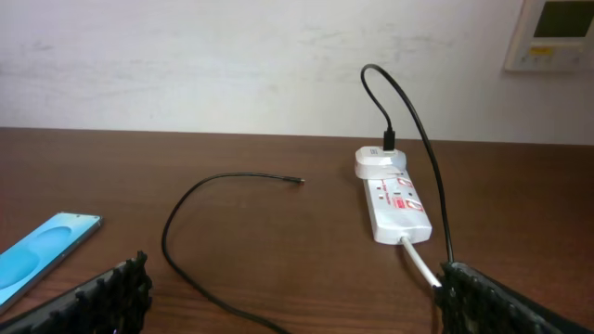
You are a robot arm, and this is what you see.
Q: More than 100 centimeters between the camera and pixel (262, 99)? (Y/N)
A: N
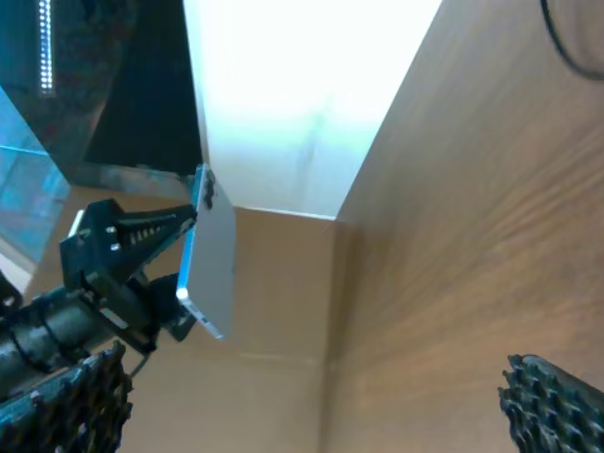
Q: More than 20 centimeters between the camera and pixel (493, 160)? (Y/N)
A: Y
